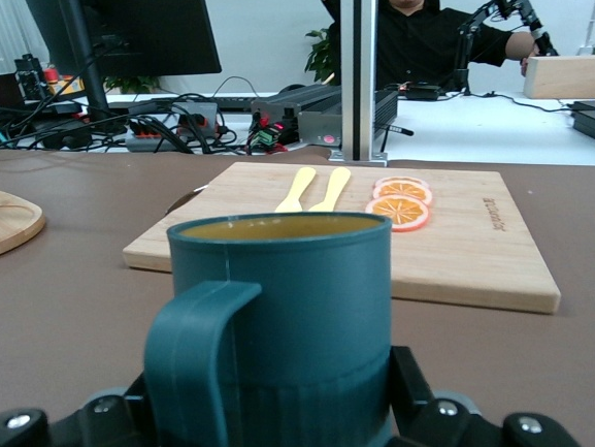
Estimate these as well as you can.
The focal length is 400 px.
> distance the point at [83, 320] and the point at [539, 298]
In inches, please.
12.2 inches
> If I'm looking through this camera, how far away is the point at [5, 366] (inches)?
9.7 inches
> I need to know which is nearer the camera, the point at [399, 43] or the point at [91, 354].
the point at [91, 354]
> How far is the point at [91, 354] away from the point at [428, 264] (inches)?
9.1 inches
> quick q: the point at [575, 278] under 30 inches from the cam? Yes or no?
yes
